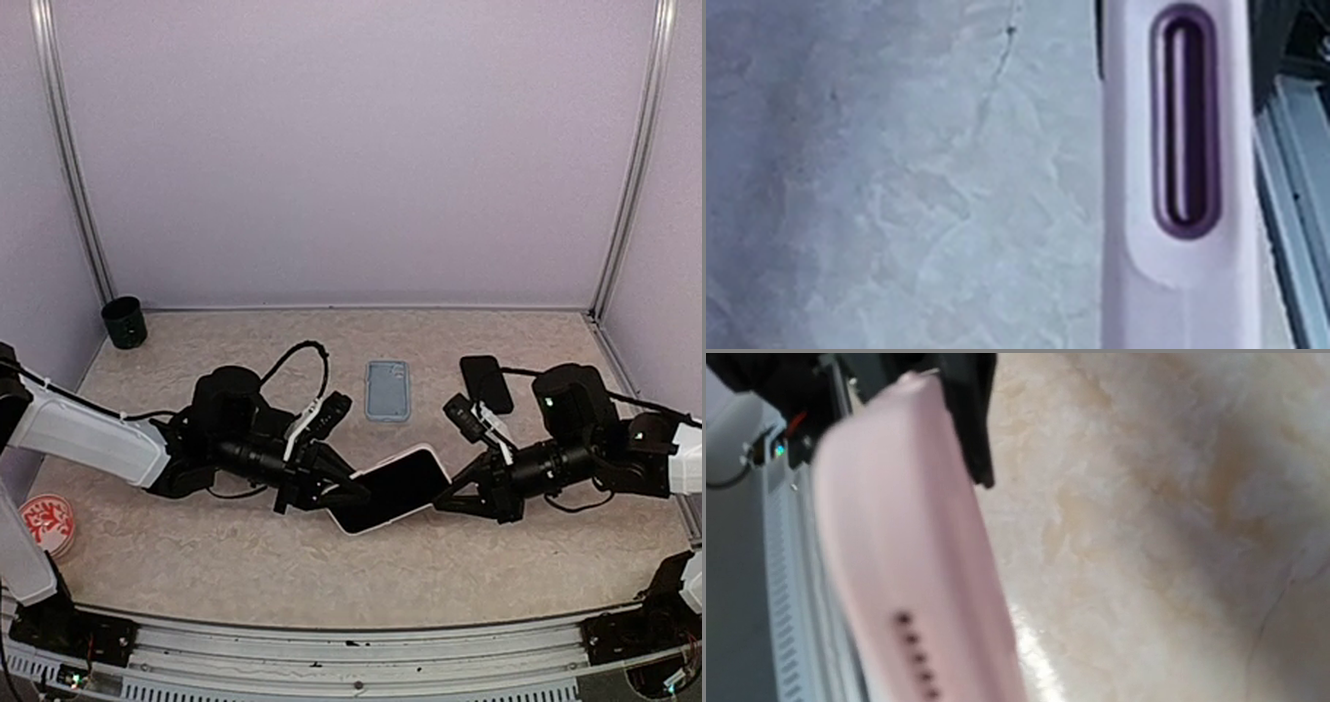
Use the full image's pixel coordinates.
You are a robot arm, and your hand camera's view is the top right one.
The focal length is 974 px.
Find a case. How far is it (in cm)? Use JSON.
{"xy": [1171, 339], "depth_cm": 7.0}
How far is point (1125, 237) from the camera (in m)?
0.072
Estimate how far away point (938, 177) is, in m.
0.319
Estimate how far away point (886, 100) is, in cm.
33.8
